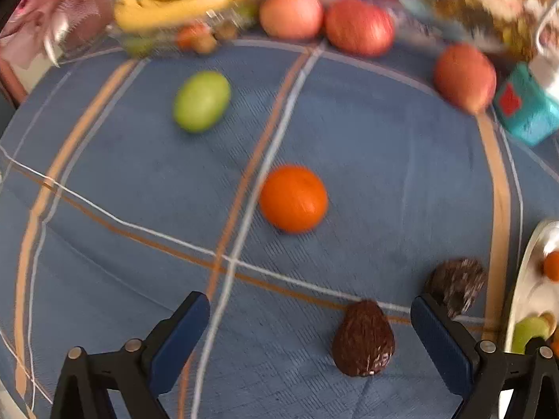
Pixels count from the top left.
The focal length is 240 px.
Query: Moving the tangerine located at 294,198 toward the green fruit located at 201,102: is that a move to the left or to the right in this view?
Result: left
Query: For the wrinkled dark brown date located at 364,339, the stationary target, which direction must the green fruit located at 201,102 be moved horizontally in the image?
Result: right
Query: For moving the tangerine to the green fruit located at 201,102, state the direction in the image: up or down.
Result: up
Query: From what you can see on screen, is the tangerine up or down from the wrinkled dark brown date?
Result: up
Query: Quick check: is the tangerine less than 50 millimetres wide? Write 1 for yes and 0 for no.
Result: 1
